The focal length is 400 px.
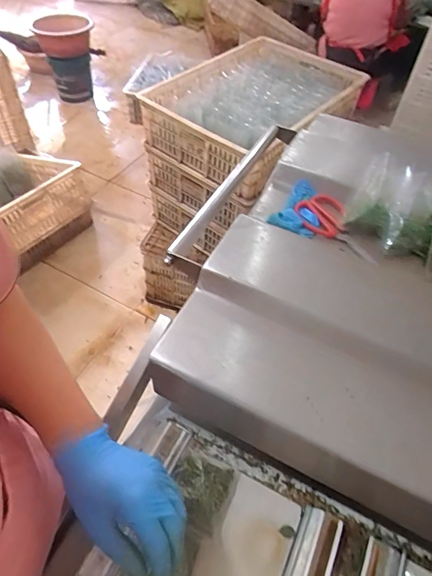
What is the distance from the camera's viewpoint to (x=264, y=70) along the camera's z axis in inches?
56.14

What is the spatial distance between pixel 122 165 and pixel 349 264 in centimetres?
227.8

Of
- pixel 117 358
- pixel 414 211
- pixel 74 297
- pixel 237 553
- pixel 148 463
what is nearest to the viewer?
pixel 148 463

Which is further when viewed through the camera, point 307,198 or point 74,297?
point 74,297

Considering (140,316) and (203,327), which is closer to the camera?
(203,327)

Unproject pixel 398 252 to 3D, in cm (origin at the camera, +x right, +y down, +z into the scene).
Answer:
(28.5, -5.6, 62.7)

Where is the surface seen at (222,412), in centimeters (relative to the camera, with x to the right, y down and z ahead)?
(0.8, 16.0, 52.2)

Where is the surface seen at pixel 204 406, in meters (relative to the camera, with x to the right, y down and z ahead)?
(-0.015, 0.158, 0.539)

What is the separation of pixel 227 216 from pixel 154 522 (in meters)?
0.988

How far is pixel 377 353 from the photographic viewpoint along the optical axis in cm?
49.9

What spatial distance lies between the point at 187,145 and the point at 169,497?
3.339 ft

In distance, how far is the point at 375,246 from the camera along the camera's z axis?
62.3cm

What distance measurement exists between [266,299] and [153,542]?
0.303 m

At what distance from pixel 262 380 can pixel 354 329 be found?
13.4 cm

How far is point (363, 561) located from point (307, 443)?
16.5 cm

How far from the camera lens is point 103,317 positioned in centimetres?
169.8

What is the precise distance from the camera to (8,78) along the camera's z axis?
192.5cm

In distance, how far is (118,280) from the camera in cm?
180.3

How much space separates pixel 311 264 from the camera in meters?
0.578

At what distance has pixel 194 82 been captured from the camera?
1.333m

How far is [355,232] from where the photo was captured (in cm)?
63.9

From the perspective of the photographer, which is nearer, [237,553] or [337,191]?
[237,553]

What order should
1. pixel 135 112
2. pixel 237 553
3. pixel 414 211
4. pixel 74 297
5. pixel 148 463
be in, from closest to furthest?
1. pixel 148 463
2. pixel 237 553
3. pixel 414 211
4. pixel 74 297
5. pixel 135 112
